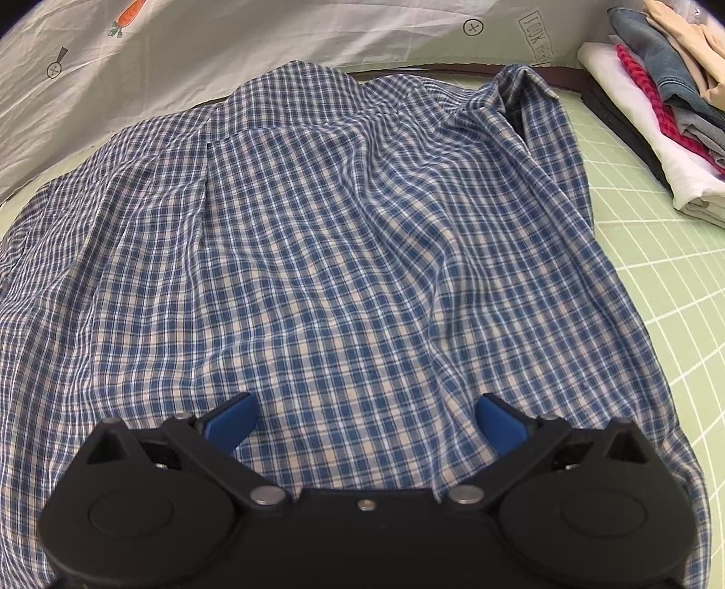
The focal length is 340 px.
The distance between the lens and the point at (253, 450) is 5in.
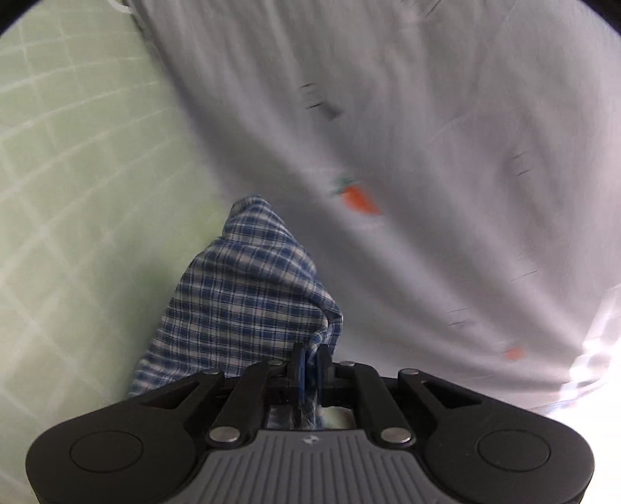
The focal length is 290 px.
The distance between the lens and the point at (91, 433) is 2in.
